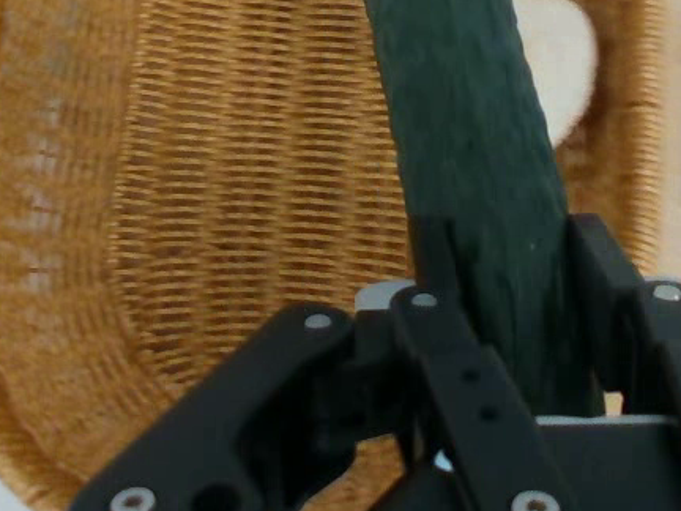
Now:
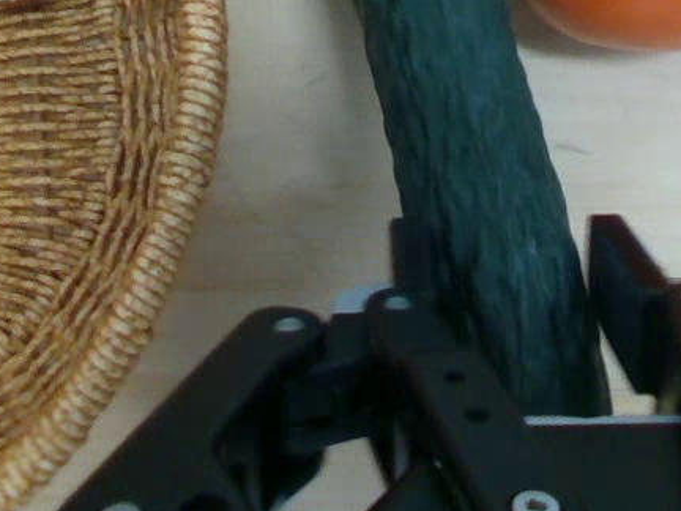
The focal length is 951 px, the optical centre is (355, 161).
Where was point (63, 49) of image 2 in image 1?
hidden
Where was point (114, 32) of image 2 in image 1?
hidden
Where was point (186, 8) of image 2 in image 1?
[640, 221]
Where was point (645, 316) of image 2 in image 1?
on the gripper
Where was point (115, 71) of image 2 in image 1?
hidden
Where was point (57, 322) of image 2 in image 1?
hidden
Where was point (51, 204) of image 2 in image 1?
hidden
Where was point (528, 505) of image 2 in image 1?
on the gripper
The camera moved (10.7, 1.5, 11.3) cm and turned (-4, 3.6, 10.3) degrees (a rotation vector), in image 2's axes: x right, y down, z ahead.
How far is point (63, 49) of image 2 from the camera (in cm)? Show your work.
Match in image 1: hidden, so can't triangulate
Depth by eye ≈ 27.2 cm
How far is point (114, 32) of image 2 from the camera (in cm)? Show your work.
Match in image 1: hidden, so can't triangulate
Depth by eye ≈ 26.8 cm
